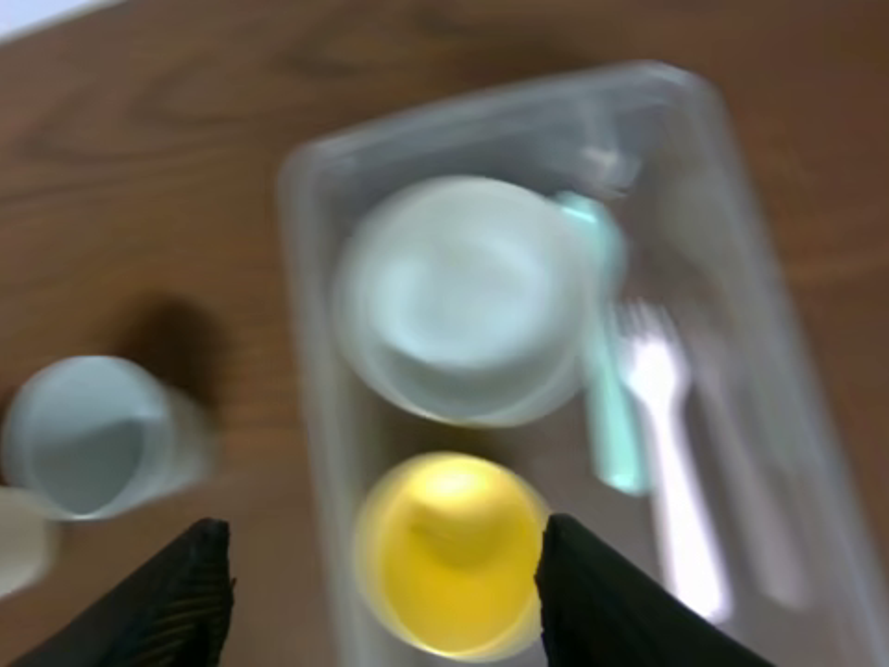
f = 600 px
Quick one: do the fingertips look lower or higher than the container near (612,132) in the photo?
lower
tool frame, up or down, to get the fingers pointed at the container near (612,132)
up
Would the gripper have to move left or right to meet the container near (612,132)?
right
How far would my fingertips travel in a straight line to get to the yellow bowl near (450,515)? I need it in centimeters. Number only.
18.1
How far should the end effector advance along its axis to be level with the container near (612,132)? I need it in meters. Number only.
0.216
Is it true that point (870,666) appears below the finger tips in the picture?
yes
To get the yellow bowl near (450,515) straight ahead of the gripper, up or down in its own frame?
down
